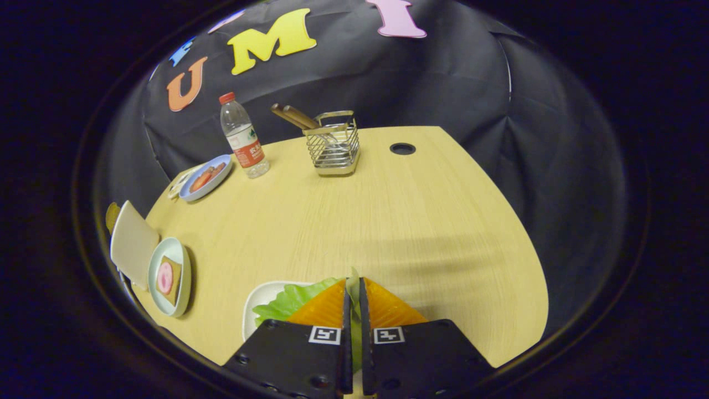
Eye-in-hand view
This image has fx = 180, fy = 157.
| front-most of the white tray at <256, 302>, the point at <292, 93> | white tray at <256, 302> |
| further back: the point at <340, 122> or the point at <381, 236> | point at <340, 122> |
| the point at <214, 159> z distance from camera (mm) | 438 |
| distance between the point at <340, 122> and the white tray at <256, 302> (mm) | 647 |
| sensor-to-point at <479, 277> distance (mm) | 154 |
